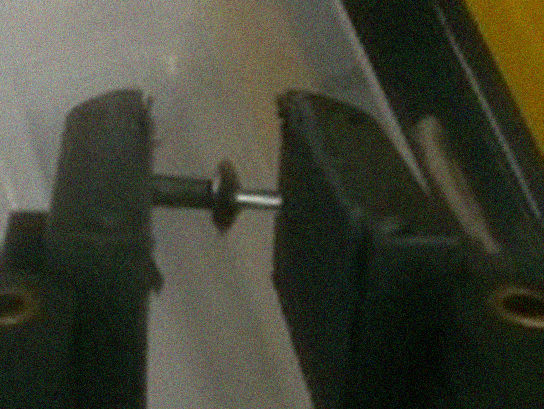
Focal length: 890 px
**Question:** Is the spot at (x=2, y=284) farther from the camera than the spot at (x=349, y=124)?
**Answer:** no

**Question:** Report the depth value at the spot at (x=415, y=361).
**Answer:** 0.083 meters.

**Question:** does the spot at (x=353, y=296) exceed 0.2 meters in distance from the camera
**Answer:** no

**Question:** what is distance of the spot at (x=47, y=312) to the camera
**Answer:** The spot at (x=47, y=312) sits about 0.070 meters away.

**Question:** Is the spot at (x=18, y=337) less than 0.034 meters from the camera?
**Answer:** no

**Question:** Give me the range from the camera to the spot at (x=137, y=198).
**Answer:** Its depth is about 0.083 meters.

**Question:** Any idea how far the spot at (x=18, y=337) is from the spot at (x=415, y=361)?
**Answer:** I'd say 0.035 meters.

